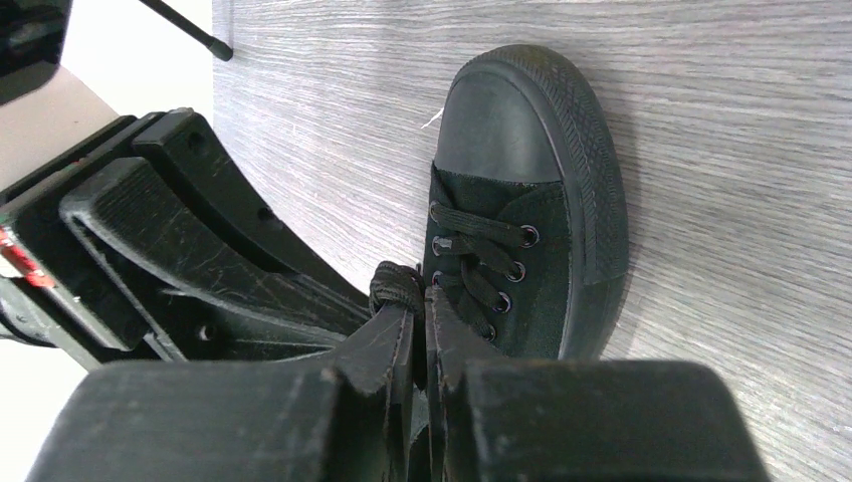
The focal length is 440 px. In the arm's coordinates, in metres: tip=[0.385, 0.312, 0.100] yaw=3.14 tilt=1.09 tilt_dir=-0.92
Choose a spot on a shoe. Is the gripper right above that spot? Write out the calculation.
Shoe: at (524, 260)
Going straight down, the gripper lands at: (501, 276)
Error right in the image ≈ 0.010 m
Error up in the image ≈ 0.007 m
Image right, in the arm's axes = (cos(yaw), sin(yaw)) = (cos(3.14), sin(3.14)) = (-1.000, 0.002)
Image up, in the arm's axes = (-sin(yaw), cos(yaw)) = (-0.002, -1.000)
Move = error right × image right + error up × image up = 0.010 × (-1.000, 0.002) + 0.007 × (-0.002, -1.000) = (-0.010, -0.007) m
Goal = tip + move = (0.385, 0.312) + (-0.010, -0.007) = (0.375, 0.305) m
Distance to move = √((-0.010)² + (-0.007)²) = 0.012 m
Lined up (within 0.02 m)? 0.012 < 0.02, so yes
